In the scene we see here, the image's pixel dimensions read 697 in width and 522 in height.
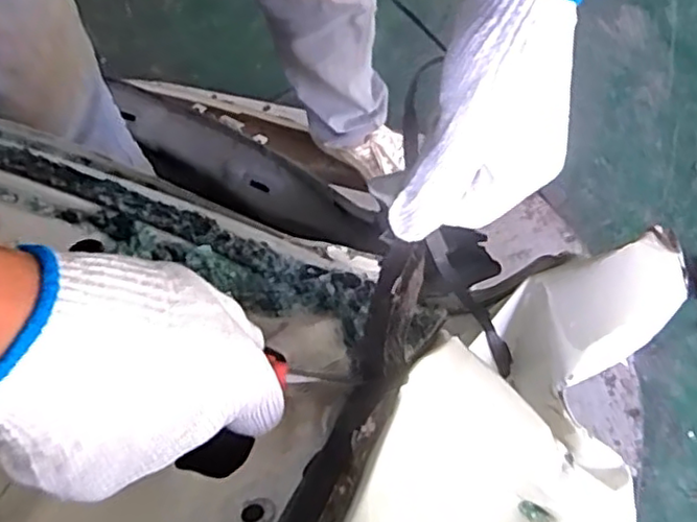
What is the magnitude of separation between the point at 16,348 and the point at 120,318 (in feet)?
0.118

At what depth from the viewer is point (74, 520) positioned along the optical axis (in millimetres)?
334

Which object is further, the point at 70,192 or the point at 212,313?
the point at 70,192

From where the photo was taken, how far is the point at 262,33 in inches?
85.95

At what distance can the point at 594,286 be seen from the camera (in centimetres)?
47.1

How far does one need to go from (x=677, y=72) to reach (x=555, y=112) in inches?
73.00

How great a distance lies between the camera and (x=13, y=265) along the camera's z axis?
26.4cm

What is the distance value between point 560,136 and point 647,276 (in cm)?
19.8

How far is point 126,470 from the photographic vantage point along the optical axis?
0.967ft

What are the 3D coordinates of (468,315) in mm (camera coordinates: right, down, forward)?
(85, 37, 461)

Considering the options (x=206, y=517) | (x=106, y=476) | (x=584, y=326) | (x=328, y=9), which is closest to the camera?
(x=106, y=476)

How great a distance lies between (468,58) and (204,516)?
24.4 cm

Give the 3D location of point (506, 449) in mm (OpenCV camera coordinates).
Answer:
(98, 114, 406)

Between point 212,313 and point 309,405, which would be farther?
point 309,405

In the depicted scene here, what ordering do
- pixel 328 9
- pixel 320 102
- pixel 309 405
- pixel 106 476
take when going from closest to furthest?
1. pixel 106 476
2. pixel 309 405
3. pixel 328 9
4. pixel 320 102

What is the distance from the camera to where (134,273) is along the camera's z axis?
0.966ft

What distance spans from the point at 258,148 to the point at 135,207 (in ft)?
1.640

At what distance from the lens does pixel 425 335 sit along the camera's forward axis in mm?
394

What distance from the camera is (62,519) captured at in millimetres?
336

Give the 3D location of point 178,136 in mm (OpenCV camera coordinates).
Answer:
(-214, -165, 960)

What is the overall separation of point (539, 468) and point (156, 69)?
6.381ft

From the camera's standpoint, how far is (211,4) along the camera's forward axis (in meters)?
2.213

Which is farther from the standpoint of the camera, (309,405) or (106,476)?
(309,405)
